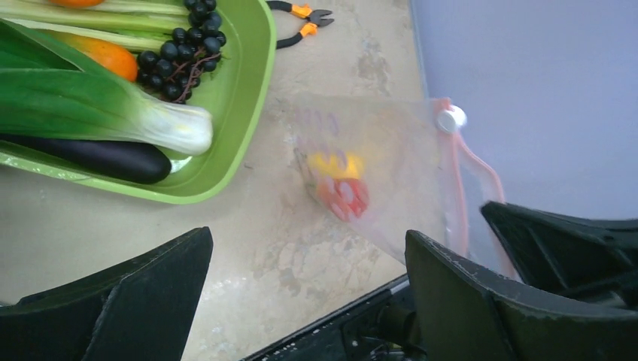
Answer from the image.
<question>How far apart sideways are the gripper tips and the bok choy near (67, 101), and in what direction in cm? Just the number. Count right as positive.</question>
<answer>-18.8</answer>
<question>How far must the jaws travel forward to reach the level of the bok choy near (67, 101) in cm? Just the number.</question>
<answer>12.8</answer>
